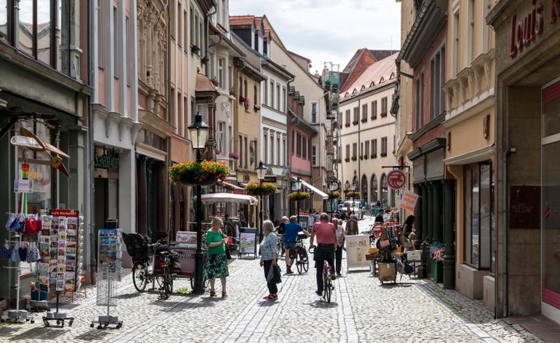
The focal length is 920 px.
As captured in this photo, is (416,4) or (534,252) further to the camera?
(416,4)

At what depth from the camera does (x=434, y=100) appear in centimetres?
2441

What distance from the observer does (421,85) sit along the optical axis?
28.0 metres

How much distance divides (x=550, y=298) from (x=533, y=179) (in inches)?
71.2

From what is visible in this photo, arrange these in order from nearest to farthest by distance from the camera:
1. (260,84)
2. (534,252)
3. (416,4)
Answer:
(534,252) → (416,4) → (260,84)

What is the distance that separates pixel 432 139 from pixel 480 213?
7430 millimetres

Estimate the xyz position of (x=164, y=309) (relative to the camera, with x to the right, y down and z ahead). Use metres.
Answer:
(-1.97, 2.37, 15.80)

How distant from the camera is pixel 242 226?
4241 cm

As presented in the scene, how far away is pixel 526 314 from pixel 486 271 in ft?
11.8

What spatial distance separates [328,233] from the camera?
737 inches

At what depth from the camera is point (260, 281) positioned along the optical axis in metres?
22.3

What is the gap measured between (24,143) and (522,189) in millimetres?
7337

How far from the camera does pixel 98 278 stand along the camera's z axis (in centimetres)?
1338

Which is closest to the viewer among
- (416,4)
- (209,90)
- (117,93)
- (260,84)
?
(117,93)

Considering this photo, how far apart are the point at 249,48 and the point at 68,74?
36.2 m

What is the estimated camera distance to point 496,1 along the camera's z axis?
1489 cm

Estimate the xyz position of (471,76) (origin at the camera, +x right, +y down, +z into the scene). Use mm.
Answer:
(3596, -1780, 17359)

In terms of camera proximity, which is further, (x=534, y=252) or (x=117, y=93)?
(x=117, y=93)

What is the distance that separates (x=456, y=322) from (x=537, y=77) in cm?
384

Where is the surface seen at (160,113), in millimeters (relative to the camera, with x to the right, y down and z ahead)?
(-3908, -1897, 30172)

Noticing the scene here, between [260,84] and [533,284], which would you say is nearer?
[533,284]

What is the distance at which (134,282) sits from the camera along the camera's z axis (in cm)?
1831

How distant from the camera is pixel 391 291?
19578 mm
